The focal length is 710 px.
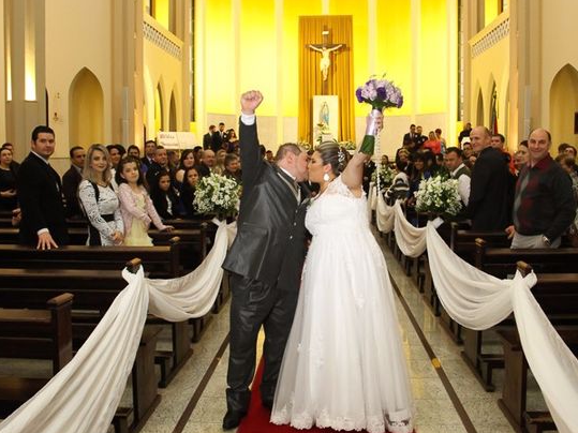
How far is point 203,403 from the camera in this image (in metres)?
4.96

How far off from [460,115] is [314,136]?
518 cm

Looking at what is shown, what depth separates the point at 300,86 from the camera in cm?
2598

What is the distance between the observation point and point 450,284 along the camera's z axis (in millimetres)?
5806

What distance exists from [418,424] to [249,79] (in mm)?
22353

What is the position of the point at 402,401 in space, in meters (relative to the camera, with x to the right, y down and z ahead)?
(0.70, 1.13, 4.32)

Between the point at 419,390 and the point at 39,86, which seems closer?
the point at 419,390

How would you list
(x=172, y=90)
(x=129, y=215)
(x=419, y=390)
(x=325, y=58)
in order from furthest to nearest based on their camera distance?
1. (x=325, y=58)
2. (x=172, y=90)
3. (x=129, y=215)
4. (x=419, y=390)

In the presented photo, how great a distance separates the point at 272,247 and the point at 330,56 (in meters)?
22.0

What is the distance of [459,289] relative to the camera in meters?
5.54

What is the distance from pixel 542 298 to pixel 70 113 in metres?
12.2

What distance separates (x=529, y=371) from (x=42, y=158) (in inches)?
166

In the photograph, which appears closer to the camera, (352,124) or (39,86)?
(39,86)

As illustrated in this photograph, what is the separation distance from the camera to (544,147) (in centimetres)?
602

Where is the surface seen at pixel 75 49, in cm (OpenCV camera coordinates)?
(-441, -345, 1462)

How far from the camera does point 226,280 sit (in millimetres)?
8793

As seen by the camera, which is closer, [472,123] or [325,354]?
[325,354]

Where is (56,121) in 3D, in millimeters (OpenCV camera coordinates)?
(-4671, -1907, 14228)

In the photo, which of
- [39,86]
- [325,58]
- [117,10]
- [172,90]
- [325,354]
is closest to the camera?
[325,354]

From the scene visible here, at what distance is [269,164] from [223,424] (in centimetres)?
170

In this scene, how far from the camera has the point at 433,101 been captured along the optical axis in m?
24.7

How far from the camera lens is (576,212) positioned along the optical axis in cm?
646

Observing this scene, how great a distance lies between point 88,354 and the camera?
11.3ft
